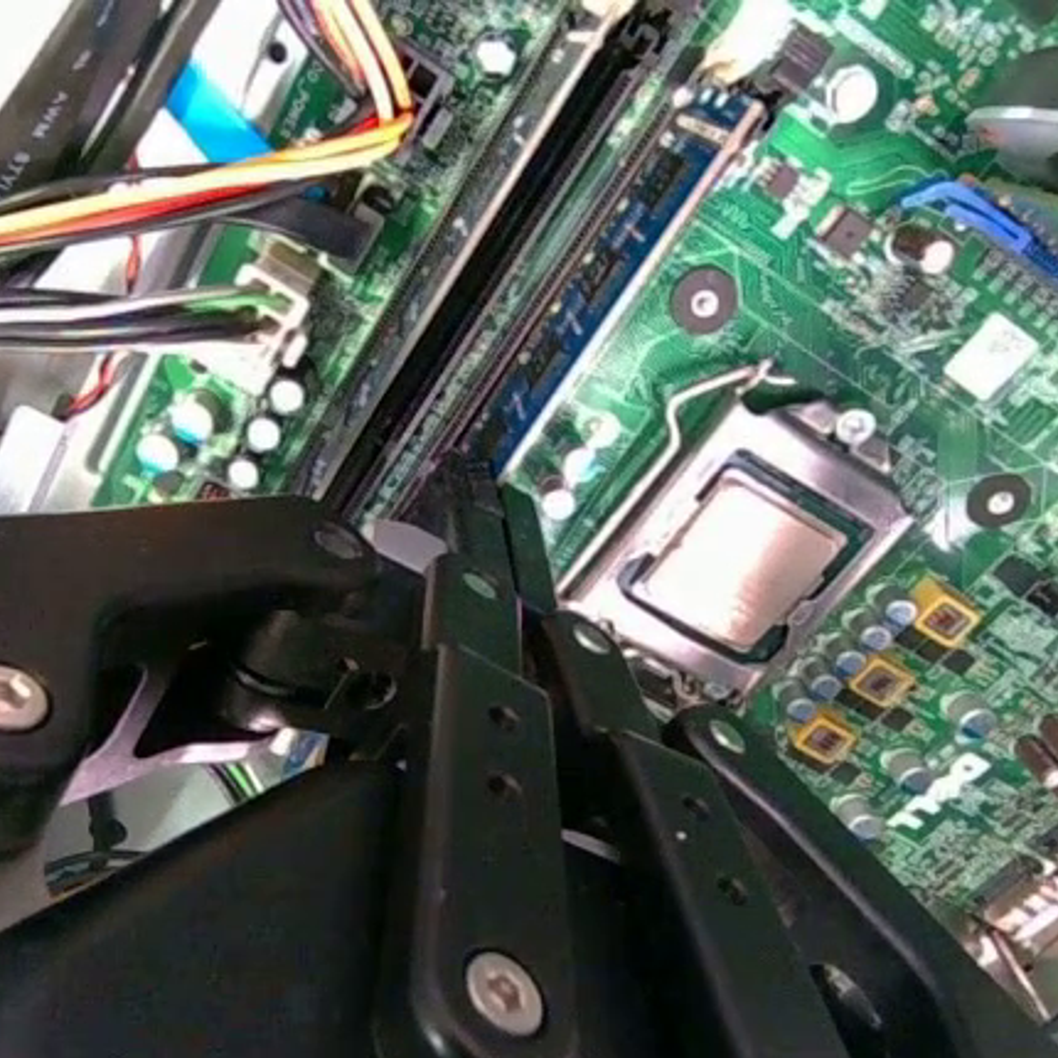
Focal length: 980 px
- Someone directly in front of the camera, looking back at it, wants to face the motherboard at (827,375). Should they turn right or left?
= left
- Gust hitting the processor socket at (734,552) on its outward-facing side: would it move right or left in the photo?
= left
